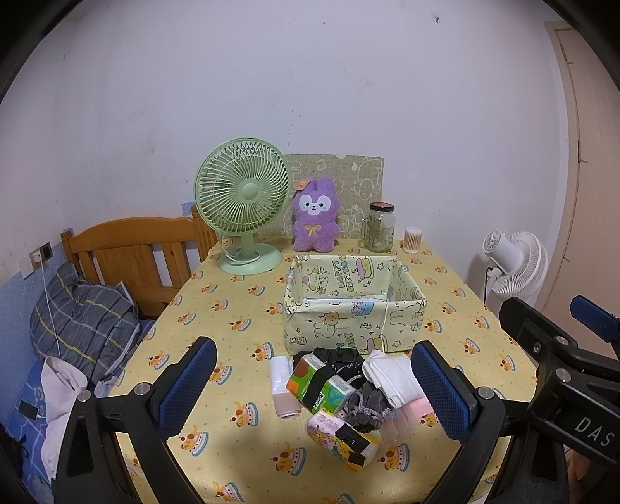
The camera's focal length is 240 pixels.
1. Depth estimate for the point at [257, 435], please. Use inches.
8.9 inches
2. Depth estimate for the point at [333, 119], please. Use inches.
24.7 inches
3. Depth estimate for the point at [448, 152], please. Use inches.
26.0 inches
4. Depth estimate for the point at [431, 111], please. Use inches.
23.5 inches
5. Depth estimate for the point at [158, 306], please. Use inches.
34.7 inches
